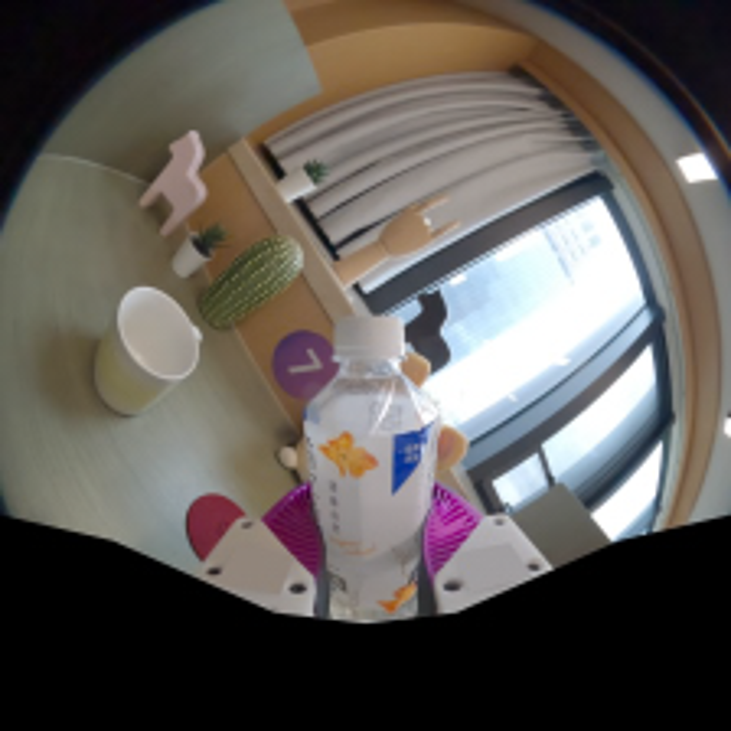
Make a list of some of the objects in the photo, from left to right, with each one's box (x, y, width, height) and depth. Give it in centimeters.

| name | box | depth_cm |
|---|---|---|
| white mug | [95, 287, 107, 127] | 22.1 |
| pink animal figurine | [140, 131, 69, 104] | 31.7 |
| small potted plant | [173, 225, 55, 52] | 36.6 |
| red coaster | [186, 493, 59, 68] | 22.6 |
| green cactus | [199, 235, 104, 95] | 36.7 |
| purple round sign | [274, 330, 65, 71] | 47.1 |
| small potted plant | [277, 160, 53, 42] | 43.1 |
| wooden hand figurine | [277, 352, 193, 131] | 39.8 |
| green cactus | [303, 160, 27, 26] | 43.2 |
| wooden hand figurine | [333, 196, 127, 91] | 51.3 |
| black cat figurine | [405, 290, 45, 82] | 51.0 |

